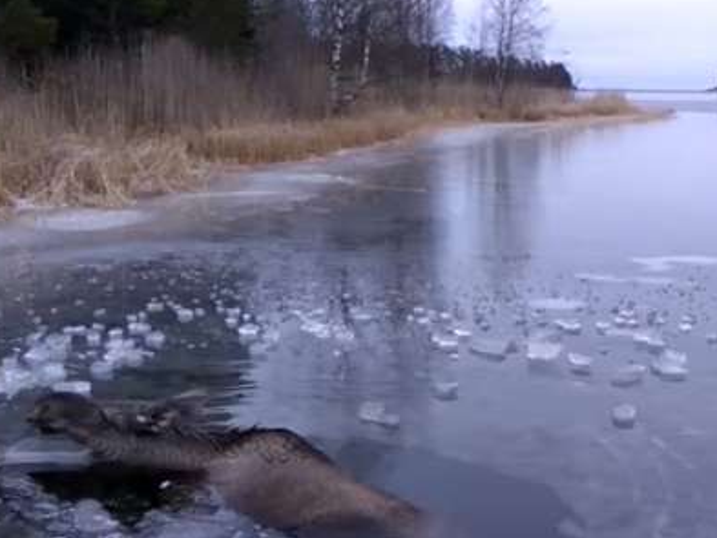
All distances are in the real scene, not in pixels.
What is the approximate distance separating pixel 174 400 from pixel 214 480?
0.79 metres

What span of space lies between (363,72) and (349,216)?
23.6m

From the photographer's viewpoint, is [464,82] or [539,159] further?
[464,82]

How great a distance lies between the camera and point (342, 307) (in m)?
9.11

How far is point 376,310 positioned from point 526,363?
1.88 m

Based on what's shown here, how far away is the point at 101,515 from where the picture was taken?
485 cm

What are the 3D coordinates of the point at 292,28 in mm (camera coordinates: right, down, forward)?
(-2168, -8008, 41330)

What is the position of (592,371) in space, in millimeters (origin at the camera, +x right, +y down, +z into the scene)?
(1351, 593, 7066)

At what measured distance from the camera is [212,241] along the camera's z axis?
12808mm

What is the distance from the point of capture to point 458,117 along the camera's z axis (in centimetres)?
4626

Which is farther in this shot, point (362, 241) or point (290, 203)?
point (290, 203)

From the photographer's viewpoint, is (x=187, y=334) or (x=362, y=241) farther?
(x=362, y=241)

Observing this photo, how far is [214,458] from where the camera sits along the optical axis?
17.1 ft

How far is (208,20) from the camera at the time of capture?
1264 inches

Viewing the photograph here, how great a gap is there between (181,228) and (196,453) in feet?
28.7

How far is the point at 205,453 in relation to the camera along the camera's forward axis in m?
5.25

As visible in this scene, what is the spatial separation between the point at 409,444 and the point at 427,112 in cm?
3830

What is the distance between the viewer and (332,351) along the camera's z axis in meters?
7.65

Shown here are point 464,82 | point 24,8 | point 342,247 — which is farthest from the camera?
point 464,82

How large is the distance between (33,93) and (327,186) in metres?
5.01

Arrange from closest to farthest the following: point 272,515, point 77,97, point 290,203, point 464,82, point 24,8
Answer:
point 272,515 → point 290,203 → point 77,97 → point 24,8 → point 464,82

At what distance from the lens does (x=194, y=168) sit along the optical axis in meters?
19.4

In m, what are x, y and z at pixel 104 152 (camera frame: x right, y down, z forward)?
(-3.36, -1.56, 16.78)
